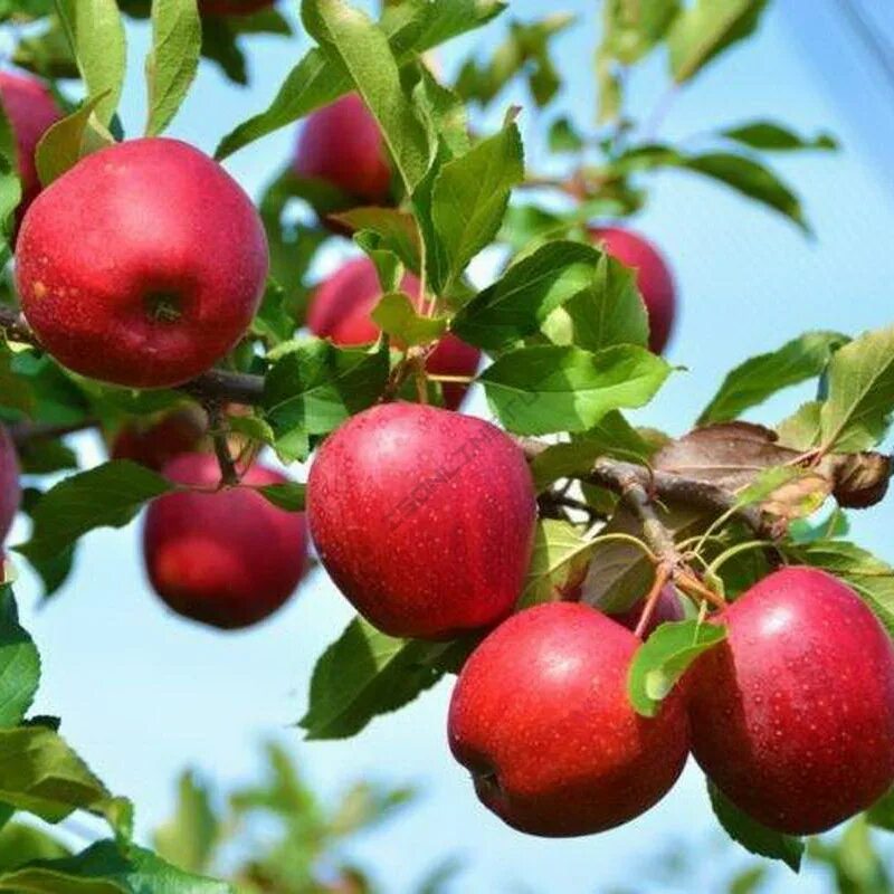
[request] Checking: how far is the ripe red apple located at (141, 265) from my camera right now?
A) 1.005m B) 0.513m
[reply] A)
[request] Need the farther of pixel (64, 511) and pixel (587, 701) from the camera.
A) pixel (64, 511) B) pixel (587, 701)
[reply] A)
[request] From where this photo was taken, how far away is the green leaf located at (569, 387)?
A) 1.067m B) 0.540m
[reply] A)
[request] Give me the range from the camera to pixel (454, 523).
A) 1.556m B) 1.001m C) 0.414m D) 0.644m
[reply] B)
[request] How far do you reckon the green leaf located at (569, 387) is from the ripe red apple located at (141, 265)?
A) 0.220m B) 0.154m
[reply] B)
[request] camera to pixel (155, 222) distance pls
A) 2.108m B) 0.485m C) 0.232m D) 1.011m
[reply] D)
